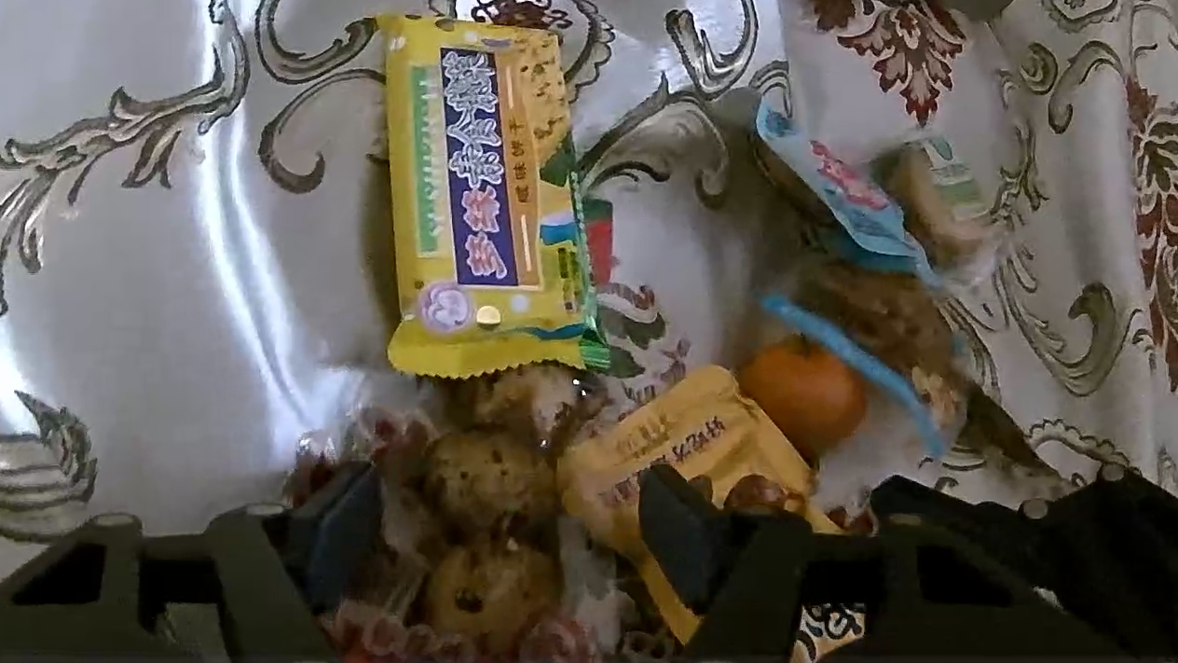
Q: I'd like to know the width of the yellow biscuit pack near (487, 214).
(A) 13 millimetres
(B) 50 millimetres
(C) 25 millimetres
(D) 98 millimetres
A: B
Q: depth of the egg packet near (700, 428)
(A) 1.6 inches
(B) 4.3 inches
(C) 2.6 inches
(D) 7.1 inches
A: D
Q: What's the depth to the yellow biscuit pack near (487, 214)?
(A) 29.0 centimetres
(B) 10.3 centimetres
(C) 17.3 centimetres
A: C
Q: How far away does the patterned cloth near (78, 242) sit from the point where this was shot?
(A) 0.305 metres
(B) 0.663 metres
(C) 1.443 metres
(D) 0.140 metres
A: D
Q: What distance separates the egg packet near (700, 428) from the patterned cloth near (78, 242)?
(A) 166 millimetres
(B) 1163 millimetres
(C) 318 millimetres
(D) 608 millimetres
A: A
